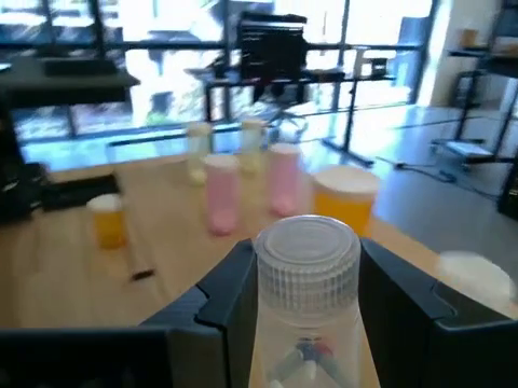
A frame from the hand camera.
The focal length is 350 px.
Ranking the pink bottle at x=220, y=163 and the white cap at x=348, y=181 by distance from the camera, which comes out farther? The pink bottle.
How long is the pink bottle at x=220, y=163, as best you can tell? 6.4 cm.
What's the minimum gripper opening that fits around the pink bottle at x=220, y=163? 2.5 cm.
Need depth of the yellowish bottle at x=199, y=130 from the camera. 34.2 cm.
How far do you reckon the yellowish bottle at x=199, y=130 is from the pink bottle at x=220, y=163? 9.3 cm.
